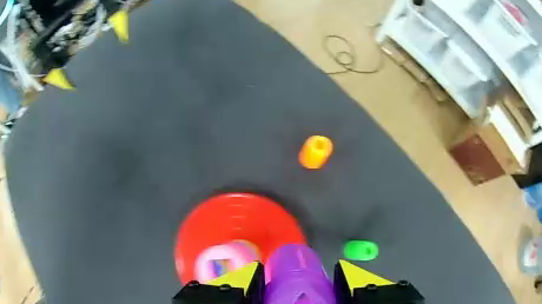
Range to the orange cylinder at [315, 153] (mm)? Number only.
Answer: 319
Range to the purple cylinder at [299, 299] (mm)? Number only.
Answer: 105
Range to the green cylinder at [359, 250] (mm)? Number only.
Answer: 298
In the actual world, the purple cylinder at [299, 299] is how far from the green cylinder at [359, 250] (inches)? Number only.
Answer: 8.2
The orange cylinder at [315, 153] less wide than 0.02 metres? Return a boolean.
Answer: False
